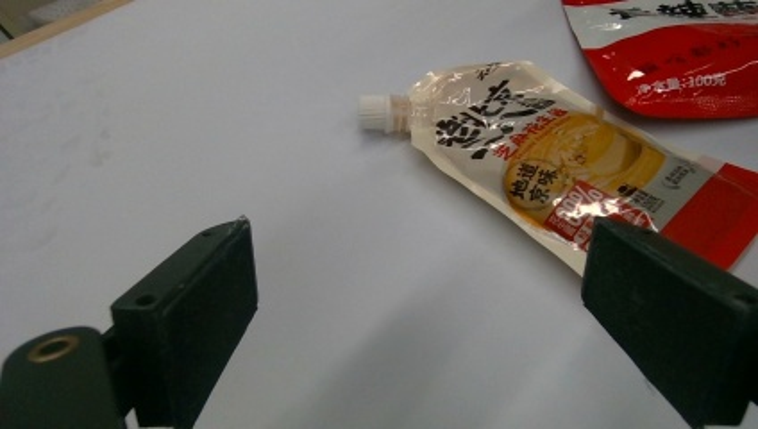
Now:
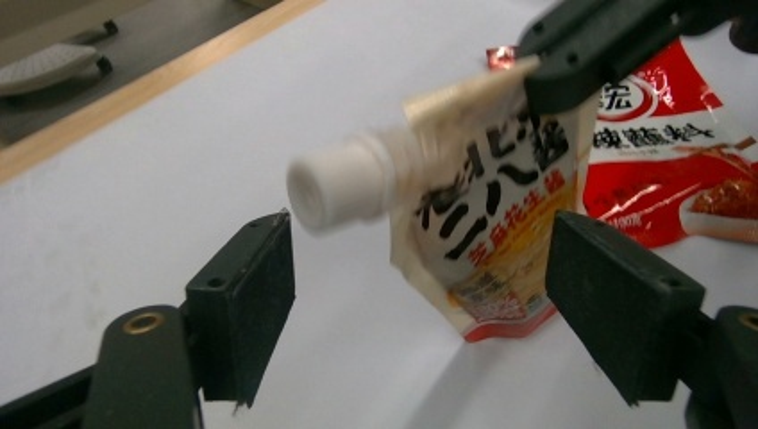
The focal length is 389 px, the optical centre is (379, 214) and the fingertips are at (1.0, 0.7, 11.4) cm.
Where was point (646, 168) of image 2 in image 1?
[739, 29]
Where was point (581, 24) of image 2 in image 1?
out of view
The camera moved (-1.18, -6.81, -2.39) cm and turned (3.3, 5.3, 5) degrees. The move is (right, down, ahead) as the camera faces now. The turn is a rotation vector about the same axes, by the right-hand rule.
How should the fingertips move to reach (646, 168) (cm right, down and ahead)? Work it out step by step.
Same point in image 1: (739, 29)
Lens distortion: small
Corrected for the turn = (739, 29) rotated by (-3.3, -5.3, -5) degrees = (655, 42)
Parallax in y = 42 - 168 = -126 px
Pixels from centre = 42 - 214 = -172 px
Depth = (focal length * move down - pixels from centre * move ahead) / parallax = (389 * (-6.81) - (-172) * (-2.39)) / (-126) = (-2649.09 - 411.08) / (-126) = -3060.17 / (-126) = 24.3 cm
Right of the camera = (x - centre x) * depth / focal length = (646 - 379) * 24.3 / 389 = 16.7 cm
Down from the camera = (y - centre y) * depth / focal length = (168 - 214) * 24.3 / 389 = -2.9 cm
Offset = (right, down, depth) - fingertips = (16.7, -2.9, 24.3) - (1.0, 0.7, 11.4) = (15.7, -3.6, 12.9) cm
Would the fingertips close on that exact spot? no
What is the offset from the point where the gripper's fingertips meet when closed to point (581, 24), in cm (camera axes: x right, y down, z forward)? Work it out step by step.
Same point in image 1: out of view, so can't triangulate
Estimated depth ~ 10.4 cm
Right of the camera = (x - centre x) * depth / focal length = (581 - 379) * 10.4 / 389 = 5.4 cm
Down from the camera = (y - centre y) * depth / focal length = (24 - 214) * 10.4 / 389 = -5.1 cm
Offset = (right, down, depth) - fingertips = (5.4, -5.1, 10.4) - (1.0, 0.7, 11.4) = (4.4, -5.8, -1.0) cm
Would the fingertips close on that exact spot? no
